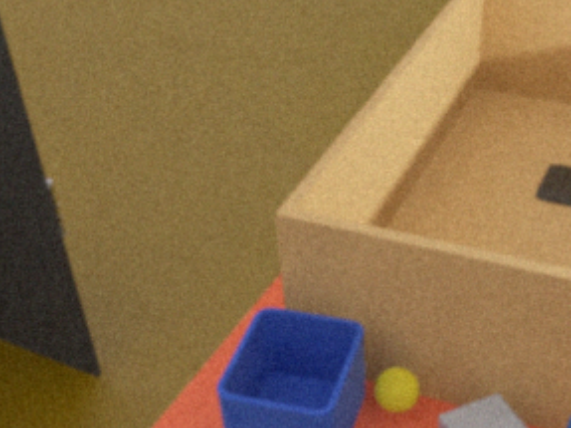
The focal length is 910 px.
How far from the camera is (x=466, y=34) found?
118.2cm

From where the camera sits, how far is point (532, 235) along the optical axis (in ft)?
3.294

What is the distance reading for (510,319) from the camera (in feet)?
2.385

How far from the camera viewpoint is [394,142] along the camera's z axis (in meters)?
1.001

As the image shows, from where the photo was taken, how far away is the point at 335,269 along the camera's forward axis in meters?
0.784

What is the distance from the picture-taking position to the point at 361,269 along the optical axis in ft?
2.527

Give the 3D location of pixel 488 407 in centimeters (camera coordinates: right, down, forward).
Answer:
(17.4, 16.5, 76.1)

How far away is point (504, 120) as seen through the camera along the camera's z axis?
47.92 inches

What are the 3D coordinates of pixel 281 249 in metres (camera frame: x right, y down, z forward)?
(-0.003, 0.032, 0.799)

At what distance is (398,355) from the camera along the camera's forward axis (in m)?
0.806

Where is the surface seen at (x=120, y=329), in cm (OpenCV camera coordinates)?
(-38.4, 27.1, 214.2)

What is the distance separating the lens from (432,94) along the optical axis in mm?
1097
